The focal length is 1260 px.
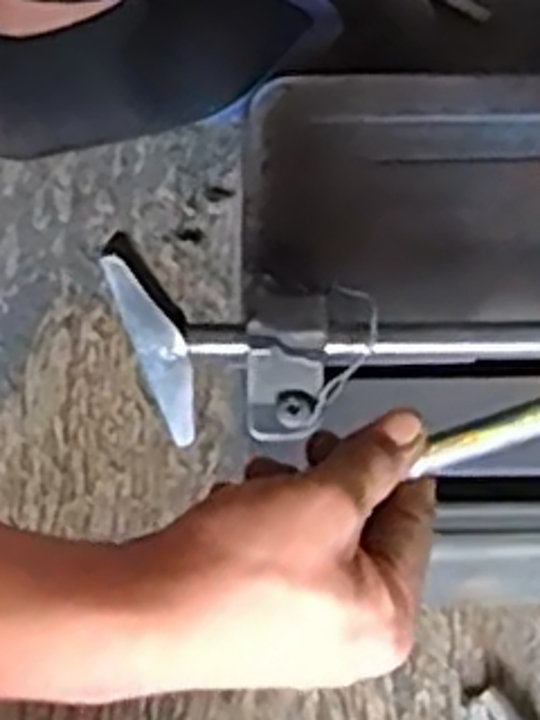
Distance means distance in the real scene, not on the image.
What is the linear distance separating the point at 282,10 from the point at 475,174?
5.65 inches

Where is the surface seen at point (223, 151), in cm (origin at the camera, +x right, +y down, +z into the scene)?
(-2.6, -11.6, 71.4)

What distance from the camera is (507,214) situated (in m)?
0.624

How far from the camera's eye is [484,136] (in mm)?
645

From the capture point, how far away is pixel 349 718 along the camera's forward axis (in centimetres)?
60.3

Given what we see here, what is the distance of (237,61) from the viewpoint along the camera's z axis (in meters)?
0.661

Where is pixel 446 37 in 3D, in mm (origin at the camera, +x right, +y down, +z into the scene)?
(99, -180, 718)

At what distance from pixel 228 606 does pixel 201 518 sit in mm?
30

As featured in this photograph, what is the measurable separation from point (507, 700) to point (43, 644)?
0.336 meters

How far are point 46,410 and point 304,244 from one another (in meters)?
0.162

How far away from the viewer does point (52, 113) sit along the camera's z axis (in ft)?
2.120

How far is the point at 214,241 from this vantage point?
69.2 cm

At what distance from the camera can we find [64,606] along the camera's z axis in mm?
329

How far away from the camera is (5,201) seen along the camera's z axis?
0.700 meters

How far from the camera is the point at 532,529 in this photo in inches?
22.35

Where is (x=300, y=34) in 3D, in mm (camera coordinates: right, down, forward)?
(16, -173, 683)

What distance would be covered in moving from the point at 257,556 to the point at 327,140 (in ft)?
1.069

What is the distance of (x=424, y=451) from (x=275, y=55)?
321mm
